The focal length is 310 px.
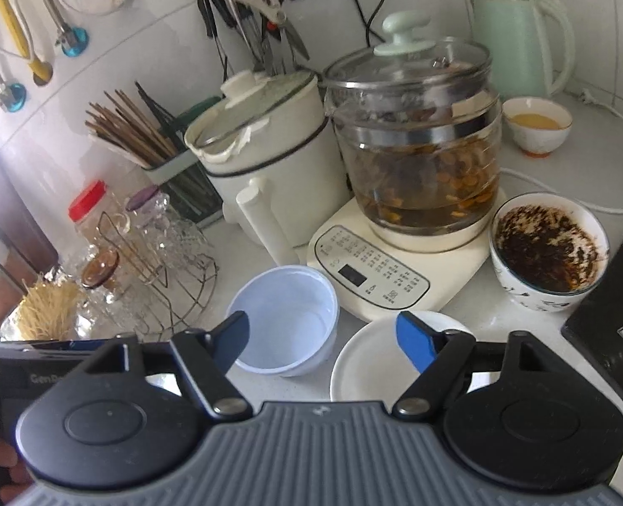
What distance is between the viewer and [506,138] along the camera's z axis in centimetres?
41.8

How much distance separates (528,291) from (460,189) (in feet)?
0.337

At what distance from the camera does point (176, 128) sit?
0.455m

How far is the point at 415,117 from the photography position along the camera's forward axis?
199mm

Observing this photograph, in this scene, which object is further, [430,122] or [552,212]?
[552,212]

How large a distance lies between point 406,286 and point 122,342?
0.245 m

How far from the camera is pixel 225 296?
1.315ft

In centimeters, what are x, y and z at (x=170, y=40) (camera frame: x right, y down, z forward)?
(-24.9, -36.4, 40.4)

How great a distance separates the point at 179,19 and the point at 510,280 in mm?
603

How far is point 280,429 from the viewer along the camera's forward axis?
5.0cm

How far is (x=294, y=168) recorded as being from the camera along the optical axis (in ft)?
1.084

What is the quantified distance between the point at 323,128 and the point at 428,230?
0.169 meters

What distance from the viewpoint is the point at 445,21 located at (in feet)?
1.813

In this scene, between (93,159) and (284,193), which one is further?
(93,159)

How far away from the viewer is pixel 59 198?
0.465 m

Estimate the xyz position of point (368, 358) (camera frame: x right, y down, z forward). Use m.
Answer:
(0.047, 0.090, 0.248)

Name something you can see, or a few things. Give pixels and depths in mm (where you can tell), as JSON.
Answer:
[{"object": "pale blue plastic bowl", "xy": [285, 318], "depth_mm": 344}, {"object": "shallow white dish", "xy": [373, 360], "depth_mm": 251}, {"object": "black hob", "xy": [621, 318]}]

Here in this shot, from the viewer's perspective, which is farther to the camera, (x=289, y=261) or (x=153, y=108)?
(x=153, y=108)
